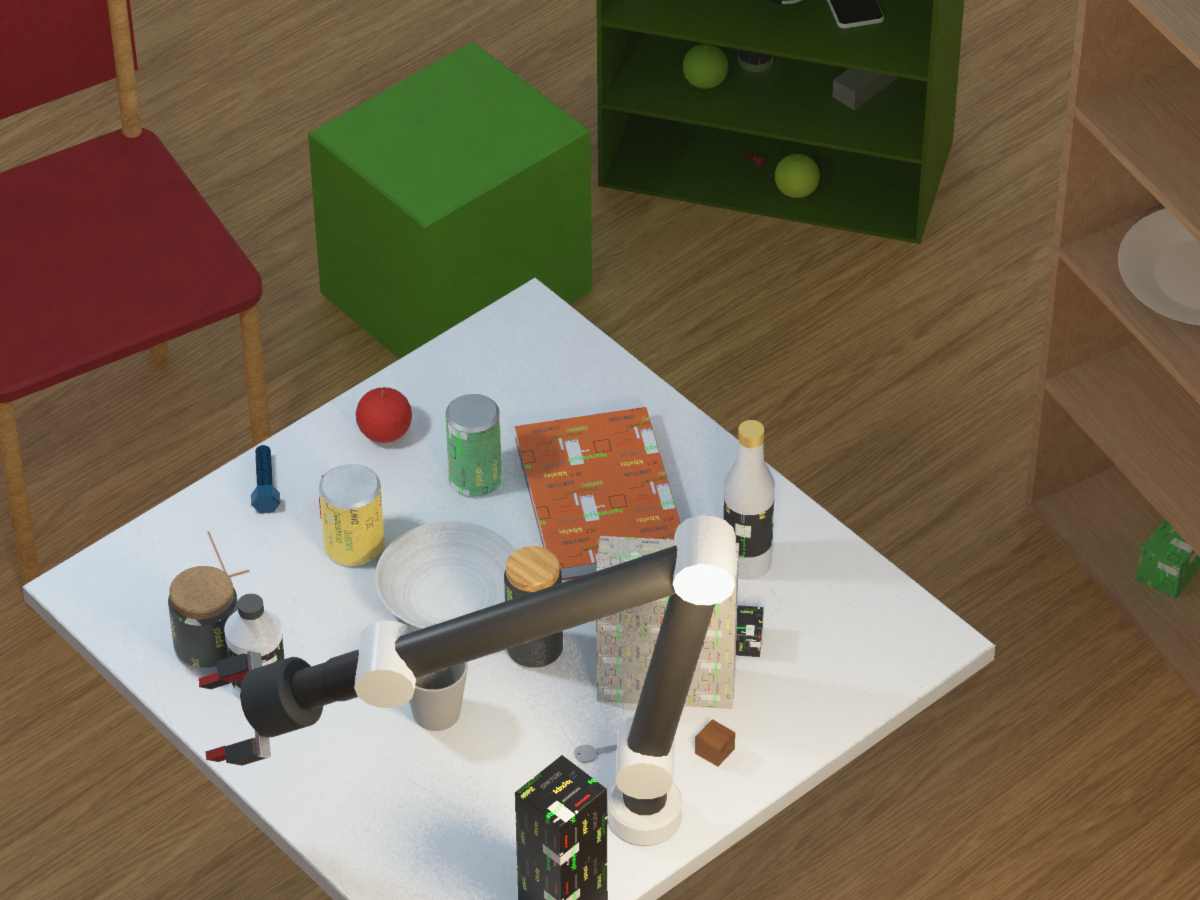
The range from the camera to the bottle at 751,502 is 4.62 m.
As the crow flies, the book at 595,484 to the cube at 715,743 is 0.44 m.
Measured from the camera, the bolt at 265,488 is 4.79 m away.
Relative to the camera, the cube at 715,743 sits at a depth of 4.50 m.
